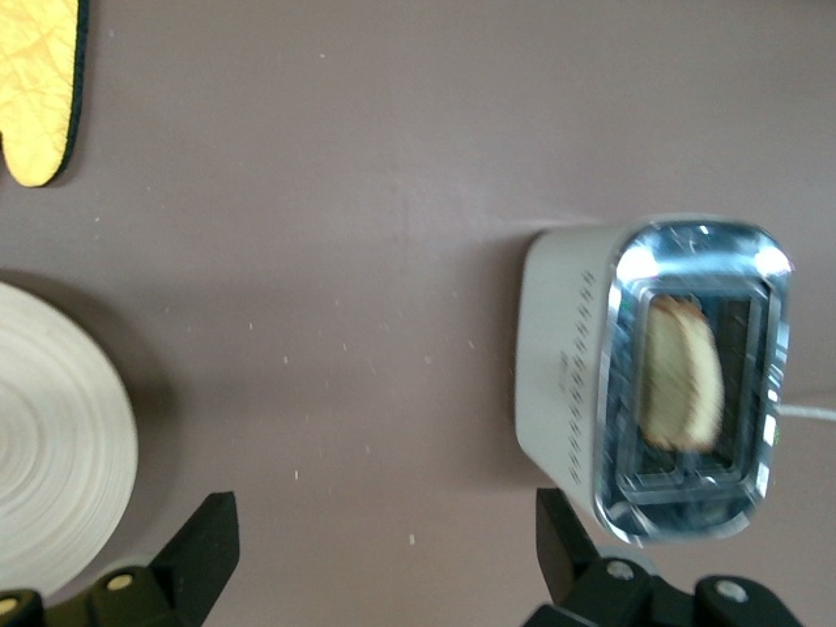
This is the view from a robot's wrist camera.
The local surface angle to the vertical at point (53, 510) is 77°.
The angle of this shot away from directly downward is 13°.
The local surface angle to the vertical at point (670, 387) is 3°.
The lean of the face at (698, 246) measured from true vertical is 85°.
